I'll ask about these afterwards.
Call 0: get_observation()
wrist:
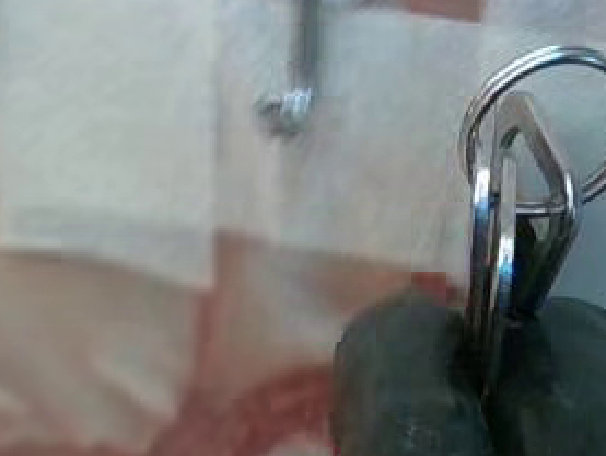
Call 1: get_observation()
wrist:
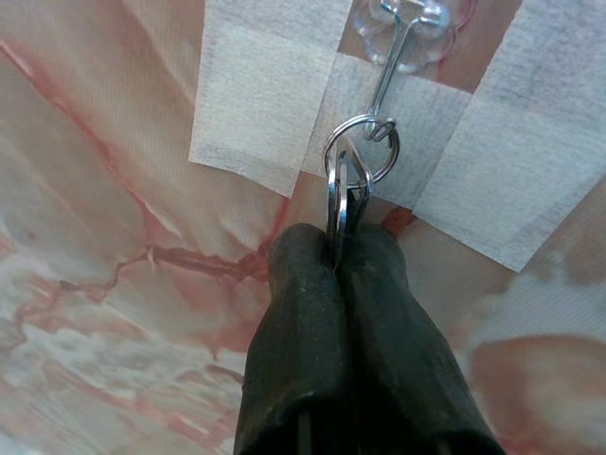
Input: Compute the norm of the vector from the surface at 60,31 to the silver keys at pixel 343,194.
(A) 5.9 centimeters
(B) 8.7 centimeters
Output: B
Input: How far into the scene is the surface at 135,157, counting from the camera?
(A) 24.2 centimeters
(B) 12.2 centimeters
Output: B
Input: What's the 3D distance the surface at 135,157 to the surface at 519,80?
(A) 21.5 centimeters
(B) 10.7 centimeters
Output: B
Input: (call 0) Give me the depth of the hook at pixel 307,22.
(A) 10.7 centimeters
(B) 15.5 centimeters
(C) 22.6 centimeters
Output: A
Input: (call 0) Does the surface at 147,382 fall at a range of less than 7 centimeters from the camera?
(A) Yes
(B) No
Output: B
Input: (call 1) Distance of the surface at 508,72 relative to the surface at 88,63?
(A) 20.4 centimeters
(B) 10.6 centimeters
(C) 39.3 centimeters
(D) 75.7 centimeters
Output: B
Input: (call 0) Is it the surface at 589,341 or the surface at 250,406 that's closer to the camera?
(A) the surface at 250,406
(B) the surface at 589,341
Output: B
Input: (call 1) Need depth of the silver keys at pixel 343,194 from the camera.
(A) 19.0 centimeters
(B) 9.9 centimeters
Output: B
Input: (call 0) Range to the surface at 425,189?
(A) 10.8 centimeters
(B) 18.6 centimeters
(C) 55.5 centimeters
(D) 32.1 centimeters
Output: A
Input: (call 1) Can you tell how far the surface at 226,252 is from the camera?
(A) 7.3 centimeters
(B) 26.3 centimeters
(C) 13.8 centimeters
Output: C
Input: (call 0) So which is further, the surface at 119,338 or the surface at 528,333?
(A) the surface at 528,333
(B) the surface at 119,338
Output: B
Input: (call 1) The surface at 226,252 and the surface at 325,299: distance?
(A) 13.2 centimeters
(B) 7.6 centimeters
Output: B
